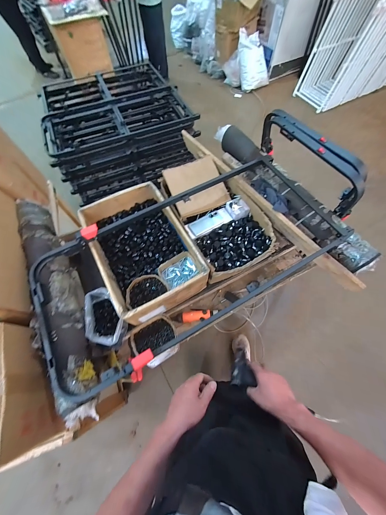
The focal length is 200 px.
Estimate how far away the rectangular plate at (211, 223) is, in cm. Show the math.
Edges: (188, 234), (228, 213)
True span ≈ 21.3 cm
Apparent span = sqrt((228 - 188)^2 + (234 - 213)^2) = 45 px
Distance = focal length * true span / apparent span = 200 * 21.3 / 45 = 94.7 cm
